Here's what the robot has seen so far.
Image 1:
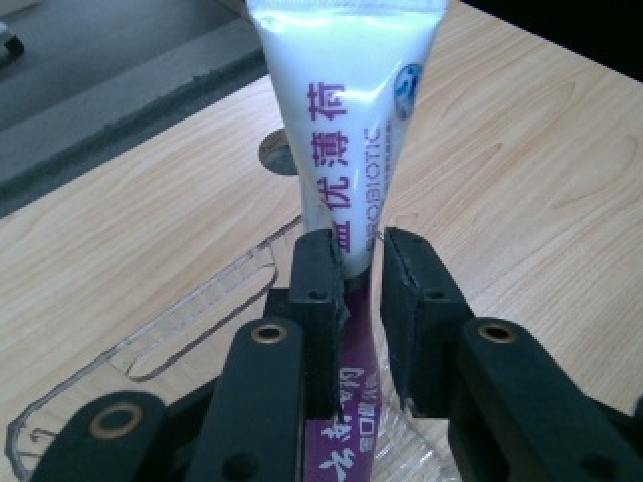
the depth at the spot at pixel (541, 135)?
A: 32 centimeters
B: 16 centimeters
A
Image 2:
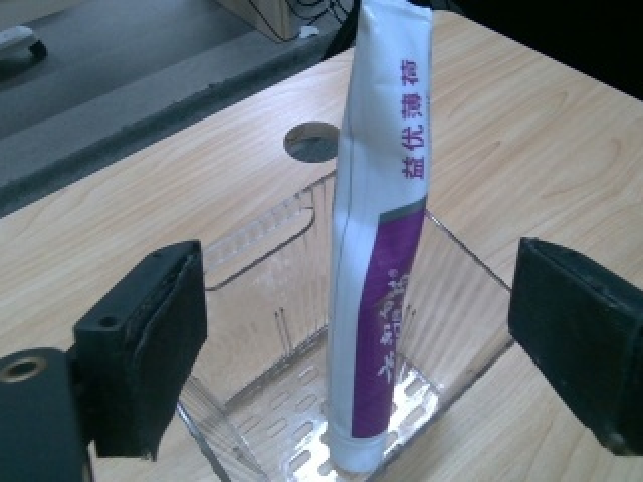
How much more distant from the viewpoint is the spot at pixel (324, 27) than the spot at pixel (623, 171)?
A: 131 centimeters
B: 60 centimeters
A
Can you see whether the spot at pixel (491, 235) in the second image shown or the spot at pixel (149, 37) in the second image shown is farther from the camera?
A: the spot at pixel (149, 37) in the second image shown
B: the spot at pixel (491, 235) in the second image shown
A
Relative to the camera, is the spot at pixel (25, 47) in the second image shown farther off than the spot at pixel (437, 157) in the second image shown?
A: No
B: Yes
B
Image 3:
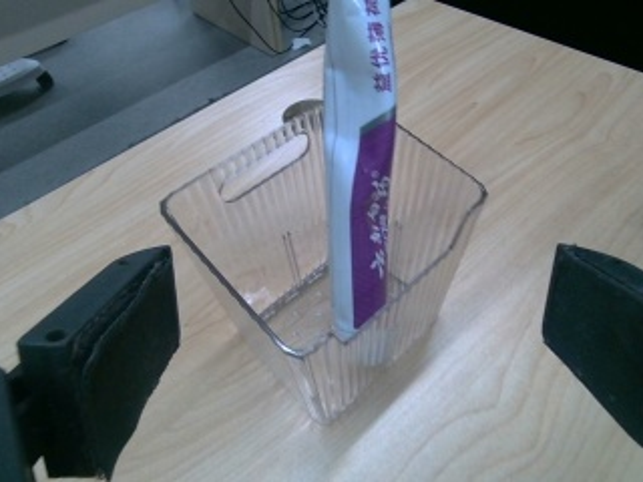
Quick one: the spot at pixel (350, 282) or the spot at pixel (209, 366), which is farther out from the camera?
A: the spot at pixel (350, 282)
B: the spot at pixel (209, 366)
B
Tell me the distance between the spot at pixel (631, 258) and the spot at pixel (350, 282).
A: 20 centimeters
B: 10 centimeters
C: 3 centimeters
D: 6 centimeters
A
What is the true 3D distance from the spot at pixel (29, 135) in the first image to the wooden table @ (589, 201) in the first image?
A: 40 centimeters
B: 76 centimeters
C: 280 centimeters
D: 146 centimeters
D
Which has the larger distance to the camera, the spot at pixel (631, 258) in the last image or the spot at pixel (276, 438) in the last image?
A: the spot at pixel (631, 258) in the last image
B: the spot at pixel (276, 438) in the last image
A
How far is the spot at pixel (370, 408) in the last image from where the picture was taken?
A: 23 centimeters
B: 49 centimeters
A
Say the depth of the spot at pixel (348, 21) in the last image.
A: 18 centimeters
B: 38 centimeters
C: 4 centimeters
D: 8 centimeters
A
